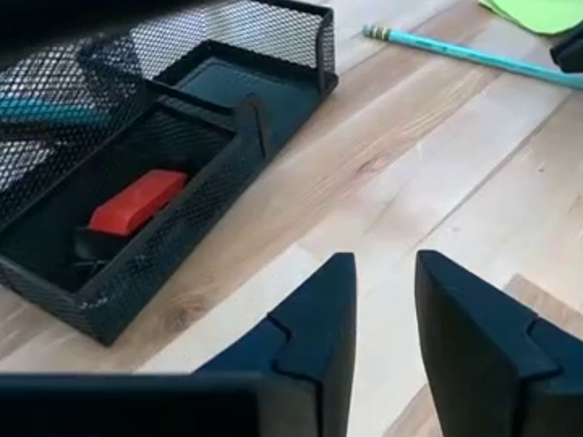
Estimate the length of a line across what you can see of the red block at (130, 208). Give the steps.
Actual size ~ 4.7 cm
Endpoints: (100, 230), (180, 173)
Apparent size = sqrt((180 - 100)**2 + (230 - 173)**2) = 98 px
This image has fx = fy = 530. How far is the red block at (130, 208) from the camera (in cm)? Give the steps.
Distance from the camera = focal length * actual size / apparent size = 530 * 4.7 / 98 = 25.4 cm
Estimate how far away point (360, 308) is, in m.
0.230
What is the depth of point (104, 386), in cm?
3.6
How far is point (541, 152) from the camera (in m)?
0.302
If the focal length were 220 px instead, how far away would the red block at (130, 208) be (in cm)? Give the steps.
Distance from the camera = focal length * actual size / apparent size = 220 * 4.7 / 98 = 10.6 cm
